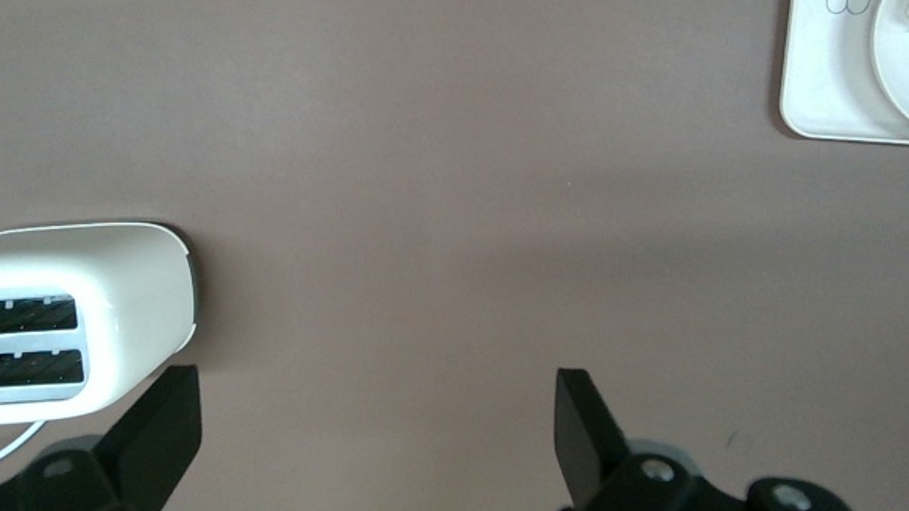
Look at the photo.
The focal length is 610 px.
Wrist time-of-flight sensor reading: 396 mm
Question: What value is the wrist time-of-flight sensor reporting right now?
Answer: The wrist time-of-flight sensor reads 396 mm.

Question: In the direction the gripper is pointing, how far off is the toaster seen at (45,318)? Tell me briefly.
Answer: 31.3 cm in the pointing direction.

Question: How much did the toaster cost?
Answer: Can't tell from the photo.

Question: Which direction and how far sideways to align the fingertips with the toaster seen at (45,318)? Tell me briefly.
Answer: Something like 28.8 cm left.

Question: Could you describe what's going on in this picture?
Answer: A mostly bare, greyish-brown surface is seen from above, with a white two-slot toaster at the left edge and part of a white object with rounded corners in the top right. Two black gripper fingers reach in from the bottom of the view.

